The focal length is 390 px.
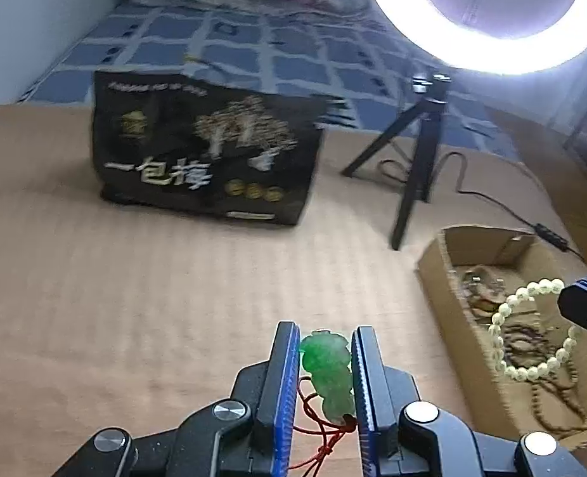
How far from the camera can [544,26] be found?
0.922ft

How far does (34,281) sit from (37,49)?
51.5 centimetres

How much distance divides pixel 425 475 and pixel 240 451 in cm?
3.8

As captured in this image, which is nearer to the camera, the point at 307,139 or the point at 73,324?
the point at 73,324

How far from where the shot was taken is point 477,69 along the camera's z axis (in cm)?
33.5

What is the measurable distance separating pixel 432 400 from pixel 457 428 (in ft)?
0.938

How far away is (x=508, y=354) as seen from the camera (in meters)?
0.357

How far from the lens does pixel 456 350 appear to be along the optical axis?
13.29 inches

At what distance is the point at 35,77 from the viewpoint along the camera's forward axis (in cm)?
57.7

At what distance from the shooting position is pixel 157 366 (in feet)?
0.961

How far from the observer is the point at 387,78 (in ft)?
2.721

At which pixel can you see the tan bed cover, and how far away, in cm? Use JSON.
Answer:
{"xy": [68, 313], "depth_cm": 30.2}

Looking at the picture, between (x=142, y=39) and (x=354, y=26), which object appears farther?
(x=354, y=26)

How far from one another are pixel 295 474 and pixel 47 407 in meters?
0.200

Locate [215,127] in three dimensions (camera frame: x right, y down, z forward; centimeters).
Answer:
(-7.4, -10.4, 35.5)

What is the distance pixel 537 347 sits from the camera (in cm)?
36.6

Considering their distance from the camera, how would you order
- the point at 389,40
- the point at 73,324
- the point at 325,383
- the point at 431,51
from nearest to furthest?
the point at 325,383
the point at 73,324
the point at 431,51
the point at 389,40

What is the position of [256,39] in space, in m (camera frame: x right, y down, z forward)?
(-0.092, -0.461, 0.821)
